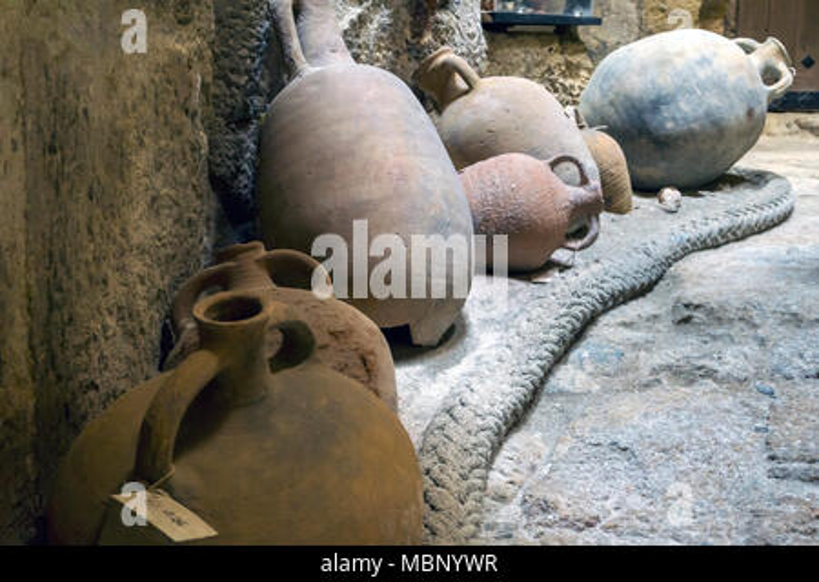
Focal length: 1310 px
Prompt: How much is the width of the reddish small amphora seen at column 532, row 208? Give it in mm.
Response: 195 millimeters

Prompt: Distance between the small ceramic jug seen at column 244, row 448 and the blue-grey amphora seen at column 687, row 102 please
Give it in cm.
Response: 181.5 centimeters

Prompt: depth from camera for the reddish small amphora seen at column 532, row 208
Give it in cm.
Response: 223.1 centimeters

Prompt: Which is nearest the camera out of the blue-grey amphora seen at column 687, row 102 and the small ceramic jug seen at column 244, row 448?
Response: the small ceramic jug

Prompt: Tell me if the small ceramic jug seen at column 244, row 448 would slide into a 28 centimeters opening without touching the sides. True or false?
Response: false

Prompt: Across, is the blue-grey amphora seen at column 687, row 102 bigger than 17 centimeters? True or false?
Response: true

